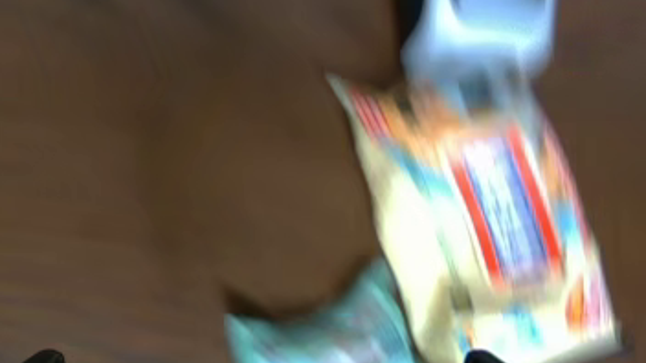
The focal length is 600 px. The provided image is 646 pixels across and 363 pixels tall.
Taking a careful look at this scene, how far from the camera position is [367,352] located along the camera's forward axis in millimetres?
340

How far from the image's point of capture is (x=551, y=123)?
1.523 ft

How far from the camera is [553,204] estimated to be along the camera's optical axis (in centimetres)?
35.4

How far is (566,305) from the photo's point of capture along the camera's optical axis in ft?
1.15

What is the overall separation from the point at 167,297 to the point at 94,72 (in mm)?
149

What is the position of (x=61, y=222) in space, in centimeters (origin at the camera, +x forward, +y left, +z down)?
(33.6, 15.4, 2.4)

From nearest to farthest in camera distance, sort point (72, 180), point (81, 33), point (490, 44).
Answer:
point (72, 180), point (81, 33), point (490, 44)

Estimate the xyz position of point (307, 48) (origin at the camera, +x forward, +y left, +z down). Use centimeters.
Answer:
(41.5, 1.2, -9.2)

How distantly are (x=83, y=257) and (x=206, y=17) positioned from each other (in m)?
0.18

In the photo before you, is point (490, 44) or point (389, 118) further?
point (490, 44)

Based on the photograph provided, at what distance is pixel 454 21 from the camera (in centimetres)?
38.0

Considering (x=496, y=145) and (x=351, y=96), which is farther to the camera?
(x=351, y=96)

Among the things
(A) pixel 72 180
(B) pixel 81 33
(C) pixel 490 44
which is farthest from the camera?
(C) pixel 490 44

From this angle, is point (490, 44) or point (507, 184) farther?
point (490, 44)

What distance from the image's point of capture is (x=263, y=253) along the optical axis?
1.216ft

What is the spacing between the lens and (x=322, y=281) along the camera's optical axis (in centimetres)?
37.9

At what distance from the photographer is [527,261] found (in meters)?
0.36

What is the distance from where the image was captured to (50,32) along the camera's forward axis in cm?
36.0

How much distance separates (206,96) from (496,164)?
0.18m

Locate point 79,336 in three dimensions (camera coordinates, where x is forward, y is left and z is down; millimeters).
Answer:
(325, 138, 88)

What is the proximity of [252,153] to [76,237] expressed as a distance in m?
0.12

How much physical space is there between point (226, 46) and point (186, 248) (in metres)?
0.14

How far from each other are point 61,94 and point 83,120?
0.02m
